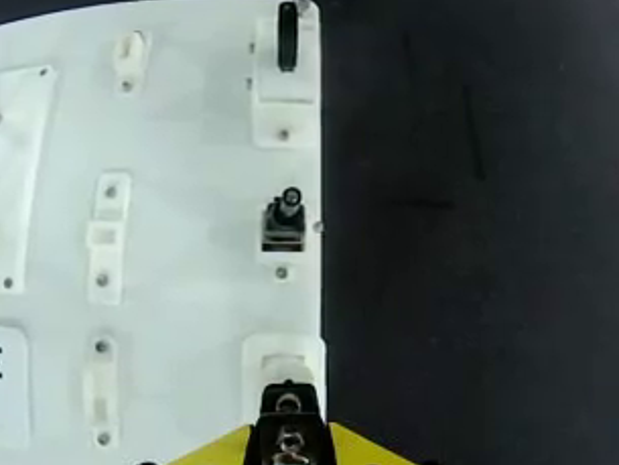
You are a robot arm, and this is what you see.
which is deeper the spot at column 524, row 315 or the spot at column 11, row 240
The spot at column 524, row 315.

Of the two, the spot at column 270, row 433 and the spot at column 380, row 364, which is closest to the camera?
The spot at column 270, row 433.

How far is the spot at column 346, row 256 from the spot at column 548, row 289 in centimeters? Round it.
11 cm.

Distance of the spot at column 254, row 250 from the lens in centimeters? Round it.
18 cm.

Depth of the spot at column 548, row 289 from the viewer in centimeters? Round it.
20 cm.

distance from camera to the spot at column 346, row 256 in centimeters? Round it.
19 cm.

